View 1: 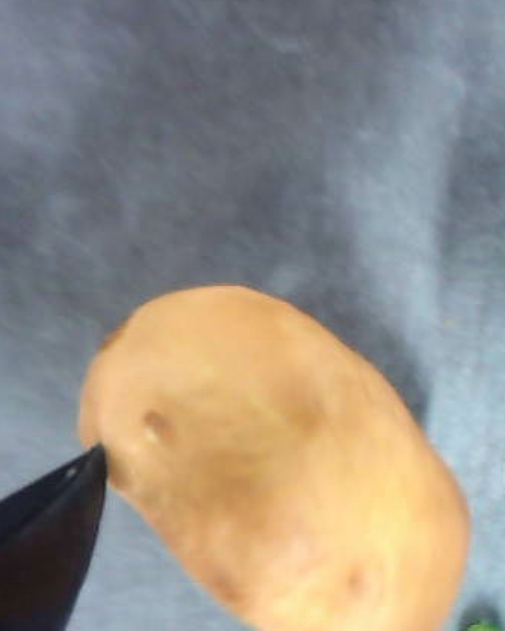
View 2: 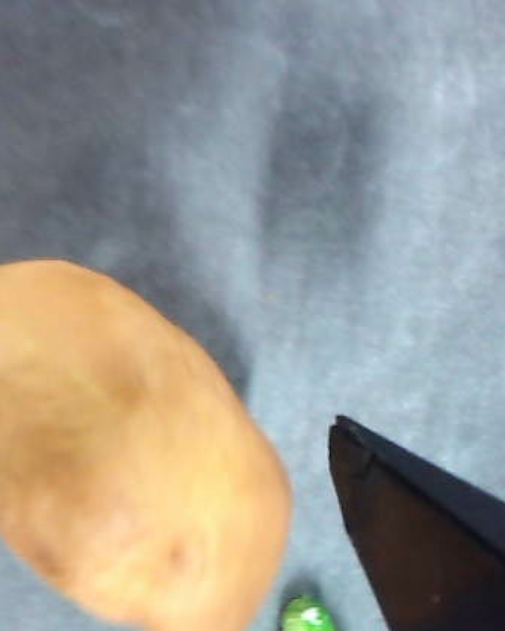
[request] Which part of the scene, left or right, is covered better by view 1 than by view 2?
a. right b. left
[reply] b. left
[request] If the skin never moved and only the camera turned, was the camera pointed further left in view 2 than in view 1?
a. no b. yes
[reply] a. no
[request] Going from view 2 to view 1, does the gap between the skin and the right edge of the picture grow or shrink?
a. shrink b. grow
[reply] a. shrink
